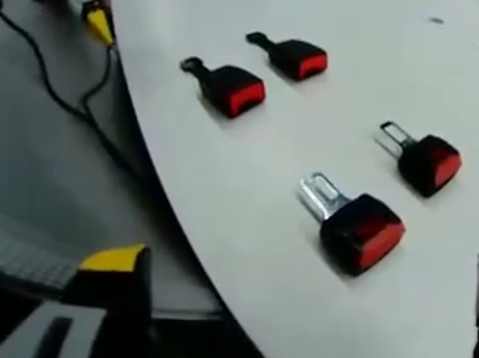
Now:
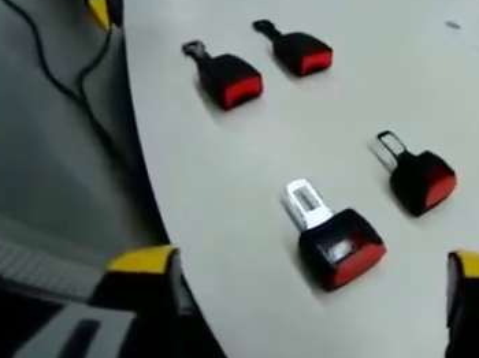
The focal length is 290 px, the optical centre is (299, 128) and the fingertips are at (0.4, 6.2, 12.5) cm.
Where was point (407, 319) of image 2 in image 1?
[434, 294]
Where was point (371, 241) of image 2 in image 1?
[390, 221]
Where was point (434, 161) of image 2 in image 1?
[437, 144]
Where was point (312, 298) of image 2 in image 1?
[340, 283]
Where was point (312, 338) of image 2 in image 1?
[345, 323]
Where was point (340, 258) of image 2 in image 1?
[363, 242]
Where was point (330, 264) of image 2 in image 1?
[354, 248]
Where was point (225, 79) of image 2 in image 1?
[228, 89]
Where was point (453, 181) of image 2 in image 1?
[458, 160]
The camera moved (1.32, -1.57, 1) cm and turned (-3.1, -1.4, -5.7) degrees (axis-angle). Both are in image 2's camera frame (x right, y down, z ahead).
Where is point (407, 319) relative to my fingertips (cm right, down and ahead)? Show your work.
In image 1: (434, 294)
Lens distortion: too large to triangulate
Estimated depth ≈ 16.6 cm
Right of the camera ≈ 7.8 cm
Down from the camera ≈ 13.8 cm
Offset = (right, down, depth) - fingertips = (7.8, 13.8, 16.6) - (0.4, 6.2, 12.5) = (7.4, 7.6, 4.1) cm
Between the fingers? no
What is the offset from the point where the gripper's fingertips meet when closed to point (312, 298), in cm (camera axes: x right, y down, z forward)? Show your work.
In image 1: (340, 283)
Lens distortion: too large to triangulate
Estimated depth ≈ 17.6 cm
Right of the camera ≈ 0.9 cm
Down from the camera ≈ 11.8 cm
Offset = (right, down, depth) - fingertips = (0.9, 11.8, 17.6) - (0.4, 6.2, 12.5) = (0.5, 5.6, 5.1) cm
Between the fingers? no
